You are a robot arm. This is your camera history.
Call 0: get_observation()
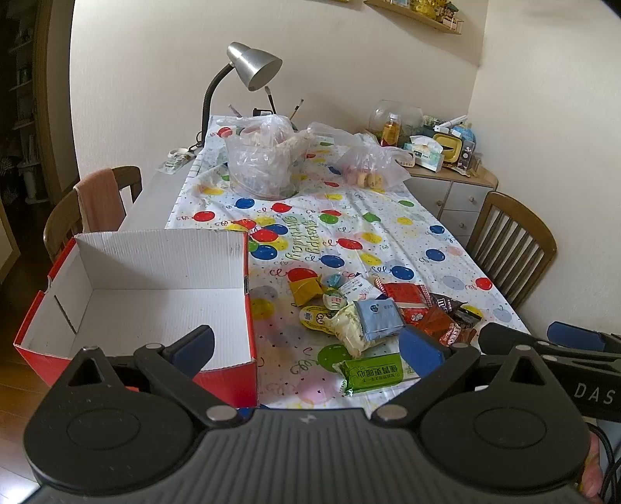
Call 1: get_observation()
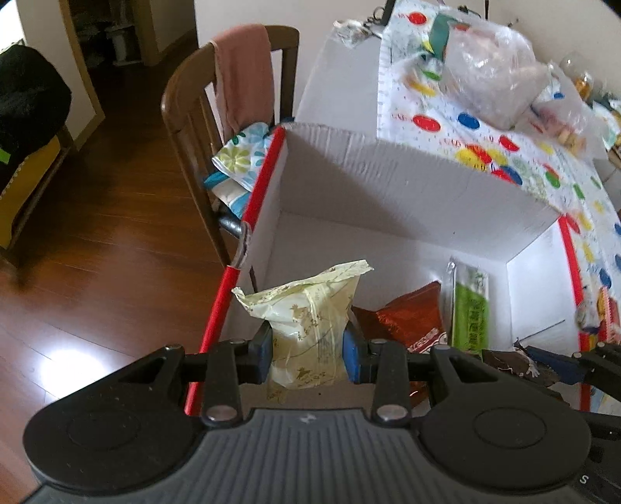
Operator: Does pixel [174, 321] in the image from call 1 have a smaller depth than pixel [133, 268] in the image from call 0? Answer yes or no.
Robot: No
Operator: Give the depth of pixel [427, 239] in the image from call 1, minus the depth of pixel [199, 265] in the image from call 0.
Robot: -12.4 cm
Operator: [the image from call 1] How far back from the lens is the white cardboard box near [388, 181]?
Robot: Roughly 23.3 cm
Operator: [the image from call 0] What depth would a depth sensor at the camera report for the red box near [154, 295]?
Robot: Roughly 40.8 cm
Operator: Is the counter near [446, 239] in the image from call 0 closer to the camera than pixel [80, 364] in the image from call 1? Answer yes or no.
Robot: Yes
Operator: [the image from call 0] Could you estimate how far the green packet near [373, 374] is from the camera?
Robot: Roughly 33.6 cm
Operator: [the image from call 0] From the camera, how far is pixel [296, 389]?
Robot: Roughly 32.8 cm
